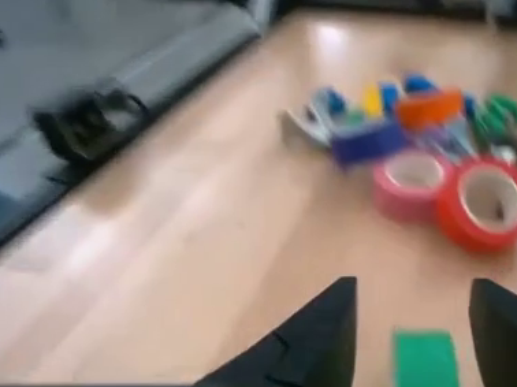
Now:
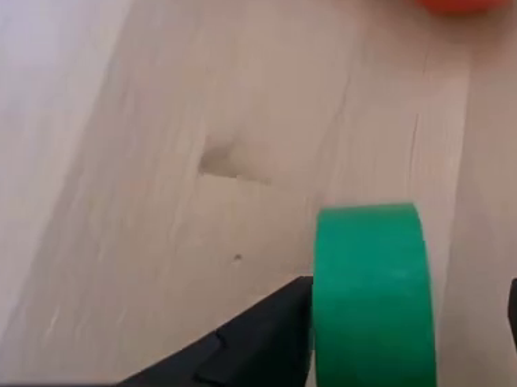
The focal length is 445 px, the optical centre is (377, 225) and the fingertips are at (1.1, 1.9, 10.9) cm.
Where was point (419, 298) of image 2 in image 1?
[450, 373]
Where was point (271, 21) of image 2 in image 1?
[367, 249]
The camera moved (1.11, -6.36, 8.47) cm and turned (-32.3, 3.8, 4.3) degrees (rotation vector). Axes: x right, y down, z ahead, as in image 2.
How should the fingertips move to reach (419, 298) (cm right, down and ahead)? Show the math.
Match in image 1: (450, 373)
Lens distortion: small
Without the rotation = (450, 373) rotated by (32.3, -3.8, -4.3) degrees = (419, 110)
Shift in y = 110 - 298 = -188 px
Pixels from centre = 110 - 225 = -115 px
Depth = (focal length * move down - pixels from centre * move ahead) / shift = (445 * (-6.36) - (-115) * 8.47) / (-188) = (-2830.2 - (-974.05)) / (-188) = -1856.15 / (-188) = 9.9 cm
Right of the camera = (x - centre x) * depth / focal length = (419 - 377) * 9.9 / 445 = 0.9 cm
Down from the camera = (y - centre y) * depth / focal length = (298 - 225) * 9.9 / 445 = 1.6 cm
From the fingertips = (right, down, depth) - fingertips = (0.9, 1.6, 9.9) - (1.1, 1.9, 10.9) = (-0.2, -0.3, -1.0) cm
Between the fingers? yes
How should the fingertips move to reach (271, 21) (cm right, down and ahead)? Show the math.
Match in image 1: (367, 249)
Lens distortion: small
Without the rotation = (367, 249) rotated by (32.3, -3.8, -4.3) degrees = (324, -22)
Shift in x = 324 - 271 = 53 px
Pixels from centre = 324 - 377 = -53 px
Depth = (focal length * move right - pixels from centre * move ahead) / shift = (445 * 1.11 - (-53) * 8.47) / 53 = (493.95 - (-448.91)) / 53 = 942.86 / 53 = 17.8 cm
Right of the camera = (x - centre x) * depth / focal length = (271 - 377) * 17.8 / 445 = -4.2 cm
Down from the camera = (y - centre y) * depth / focal length = (21 - 225) * 17.8 / 445 = -8.2 cm
From the fingertips = (right, down, depth) - fingertips = (-4.2, -8.2, 17.8) - (1.1, 1.9, 10.9) = (-5.3, -10.1, 6.9) cm
Between the fingers? no
